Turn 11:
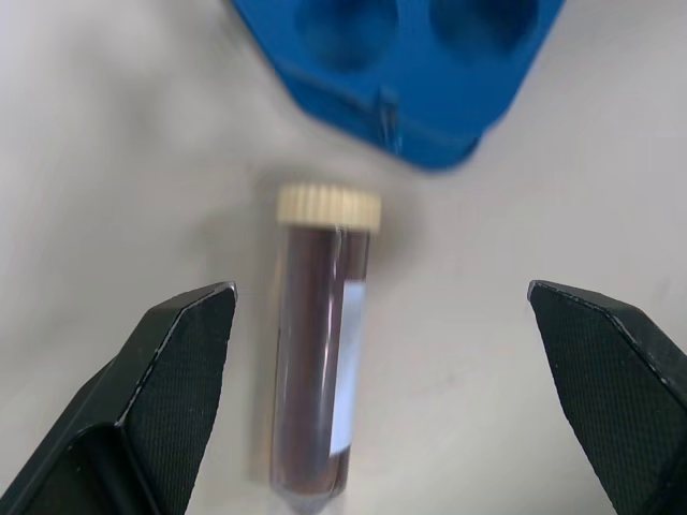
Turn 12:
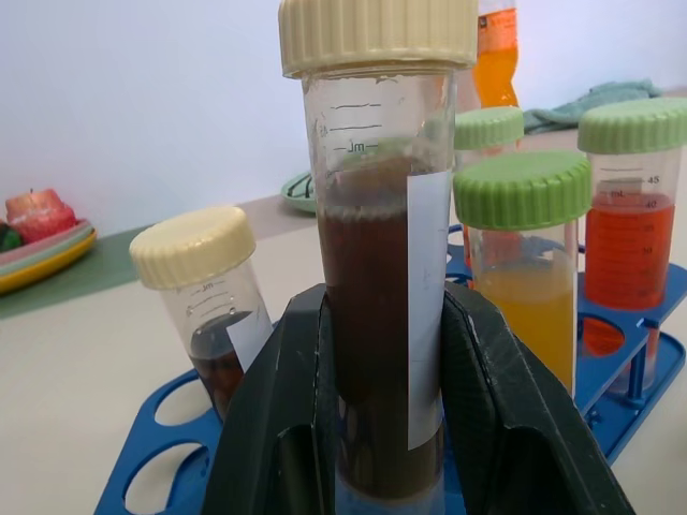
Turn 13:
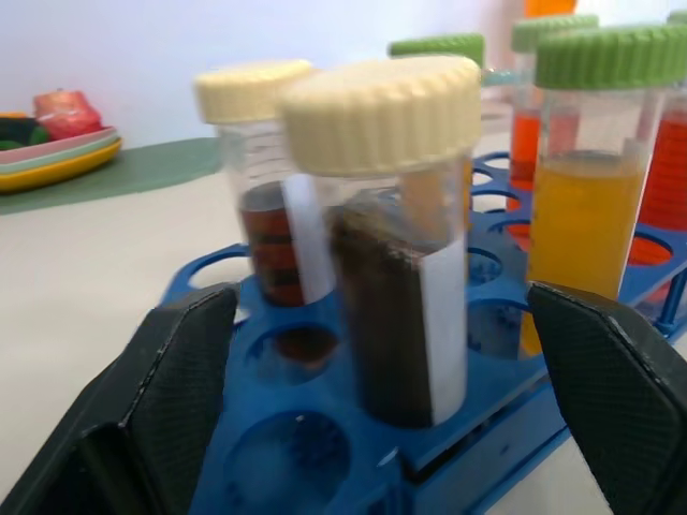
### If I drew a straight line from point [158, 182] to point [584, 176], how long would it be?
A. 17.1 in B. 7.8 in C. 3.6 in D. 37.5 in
A.

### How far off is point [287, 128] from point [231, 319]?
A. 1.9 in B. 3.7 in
A.

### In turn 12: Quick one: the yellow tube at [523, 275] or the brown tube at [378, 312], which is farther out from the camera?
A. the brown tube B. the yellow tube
B.

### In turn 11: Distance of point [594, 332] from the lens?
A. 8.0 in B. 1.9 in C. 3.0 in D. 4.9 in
C.

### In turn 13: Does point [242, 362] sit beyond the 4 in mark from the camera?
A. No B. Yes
B.

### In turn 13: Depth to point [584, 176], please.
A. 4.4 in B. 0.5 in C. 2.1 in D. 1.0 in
A.

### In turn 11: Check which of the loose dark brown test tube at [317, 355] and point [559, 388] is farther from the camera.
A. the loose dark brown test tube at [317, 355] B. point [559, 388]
A.

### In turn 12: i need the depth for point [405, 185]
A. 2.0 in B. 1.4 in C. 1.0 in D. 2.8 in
D.

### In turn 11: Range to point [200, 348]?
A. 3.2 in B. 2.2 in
A.

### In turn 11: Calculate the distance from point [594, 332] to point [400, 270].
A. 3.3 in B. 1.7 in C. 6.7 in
A.

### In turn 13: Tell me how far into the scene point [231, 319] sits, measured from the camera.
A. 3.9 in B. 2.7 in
A.

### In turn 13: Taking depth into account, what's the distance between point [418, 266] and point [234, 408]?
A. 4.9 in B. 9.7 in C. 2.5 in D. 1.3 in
C.

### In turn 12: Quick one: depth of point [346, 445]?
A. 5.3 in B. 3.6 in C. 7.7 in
B.

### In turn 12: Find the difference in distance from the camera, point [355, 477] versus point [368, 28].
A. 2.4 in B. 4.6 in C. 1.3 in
C.

